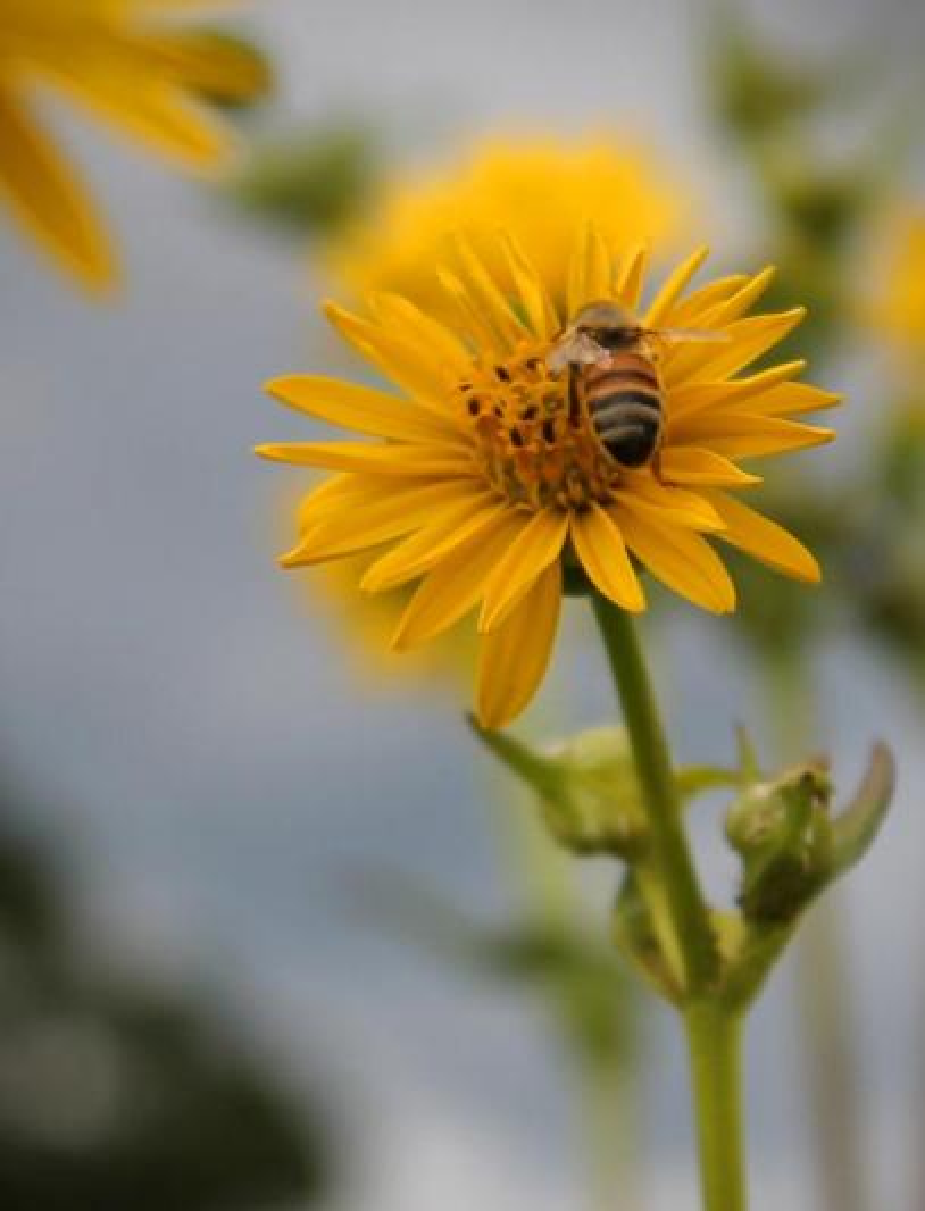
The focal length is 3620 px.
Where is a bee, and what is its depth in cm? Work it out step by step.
Pixel: (619, 378)
Edge pixels: (601, 303), (639, 466)
Size in pixels = sqrt((639 - 601)^2 + (466 - 303)^2) = 167 px
Real size: about 1.4 cm
Depth = focal length * real size / size in pixels = 3620 * 1.4 / 167 = 30.3 cm
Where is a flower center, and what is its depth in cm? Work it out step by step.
Pixel: (535, 435)
Edge pixels: (480, 362), (587, 505)
Size in pixels = sqrt((587 - 480)^2 + (505 - 362)^2) = 179 px
Real size: about 1.5 cm
Depth = focal length * real size / size in pixels = 3620 * 1.5 / 179 = 30.3 cm
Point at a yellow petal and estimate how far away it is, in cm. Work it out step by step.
Pixel: (369, 457)
Edge pixels: (255, 451), (473, 466)
Size in pixels = sqrt((473 - 255)^2 + (466 - 451)^2) = 219 px
Real size: about 1.7 cm
Depth = focal length * real size / size in pixels = 3620 * 1.7 / 219 = 28.1 cm
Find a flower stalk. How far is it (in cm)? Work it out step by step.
Pixel: (662, 814)
Edge pixels: (607, 600), (694, 991)
Size in pixels = sqrt((694 - 607)^2 + (991 - 600)^2) = 401 px
Real size: about 3.1 cm
Depth = focal length * real size / size in pixels = 3620 * 3.1 / 401 = 28.0 cm
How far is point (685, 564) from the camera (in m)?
0.283
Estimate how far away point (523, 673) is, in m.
0.279
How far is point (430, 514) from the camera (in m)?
0.295
